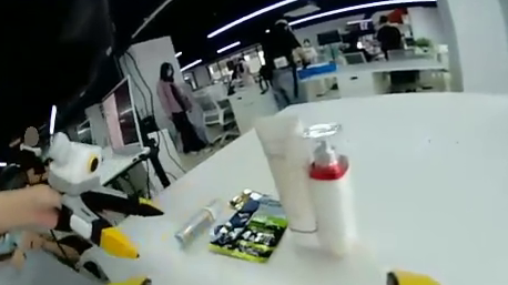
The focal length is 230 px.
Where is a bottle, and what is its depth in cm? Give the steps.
Location: (331, 186)
Endpoints: (311, 192), (351, 188)
Size in the image = √((351 - 311)² + (192 - 188)²) = 40 px
True size ≈ 4.3 cm
Distance = focal length × true size / size in the image = 230 × 4.3 / 40 = 24.7 cm
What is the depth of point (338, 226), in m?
0.253
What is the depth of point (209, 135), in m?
3.669
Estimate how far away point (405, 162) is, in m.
0.421
